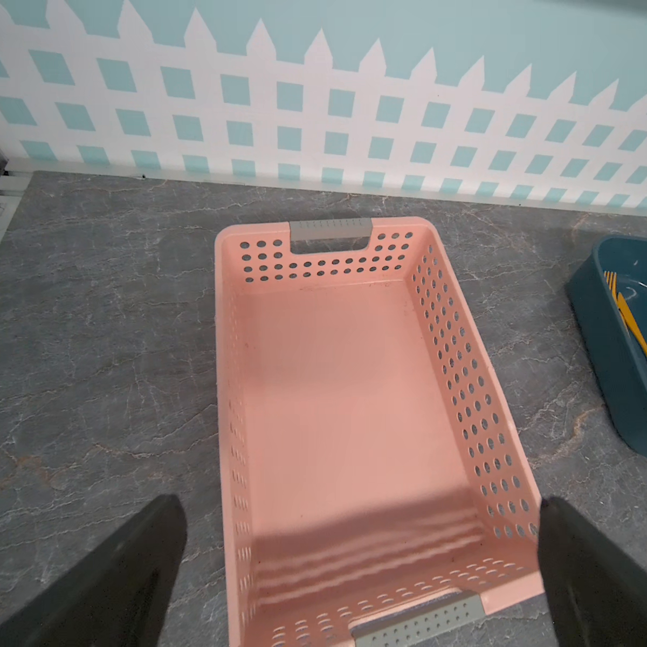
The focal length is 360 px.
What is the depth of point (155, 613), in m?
0.08
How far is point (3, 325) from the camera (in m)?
0.33
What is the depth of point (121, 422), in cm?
30.7
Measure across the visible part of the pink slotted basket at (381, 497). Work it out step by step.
Real span: about 21.5 cm
Edge pixels: (219, 439), (514, 426)
Apparent span = sqrt((514 - 219)^2 + (439 - 426)^2) = 295 px
